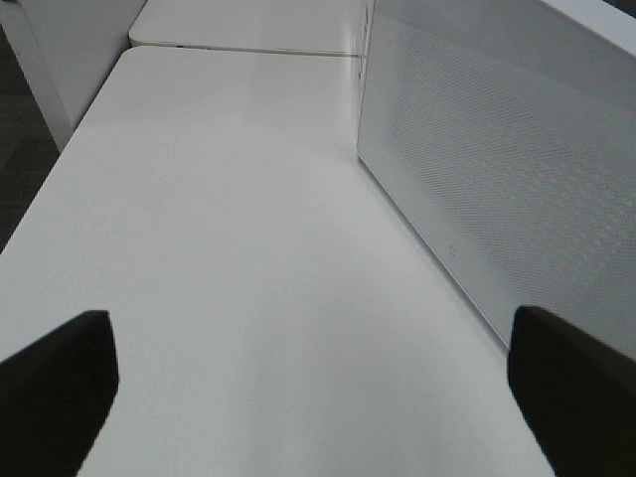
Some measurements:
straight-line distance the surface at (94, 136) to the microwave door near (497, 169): 43.4 cm.
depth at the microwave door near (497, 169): 33.1 cm.
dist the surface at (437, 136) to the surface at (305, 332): 18.6 cm.
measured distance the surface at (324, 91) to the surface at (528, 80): 35.4 cm.
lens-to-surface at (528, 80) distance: 28.4 cm.
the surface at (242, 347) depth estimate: 38.3 cm.
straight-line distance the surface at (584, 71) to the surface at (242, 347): 29.2 cm.
